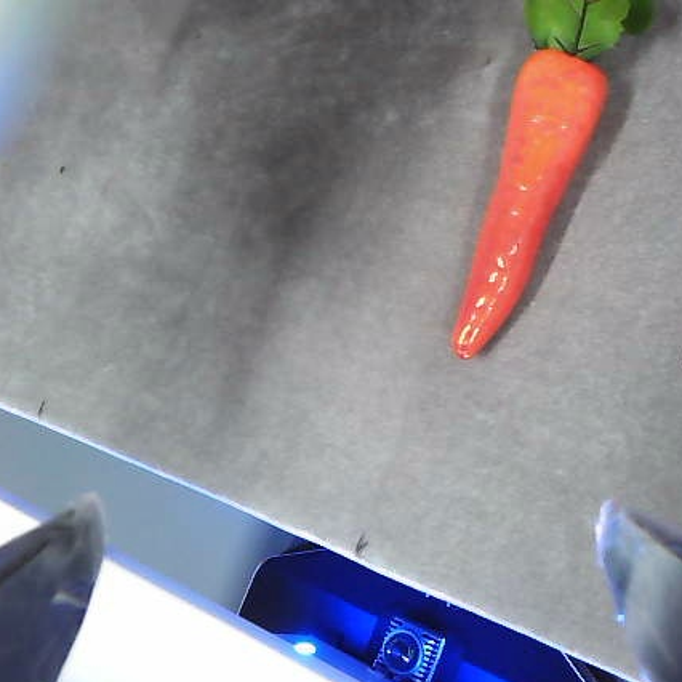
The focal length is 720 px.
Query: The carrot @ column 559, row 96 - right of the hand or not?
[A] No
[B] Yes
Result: B
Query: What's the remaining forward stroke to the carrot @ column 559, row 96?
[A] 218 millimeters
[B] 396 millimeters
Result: A
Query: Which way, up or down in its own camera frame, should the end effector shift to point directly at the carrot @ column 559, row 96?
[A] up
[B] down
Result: A
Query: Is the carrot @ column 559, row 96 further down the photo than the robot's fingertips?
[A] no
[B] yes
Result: A
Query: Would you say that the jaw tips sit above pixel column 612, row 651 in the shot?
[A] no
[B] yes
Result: B
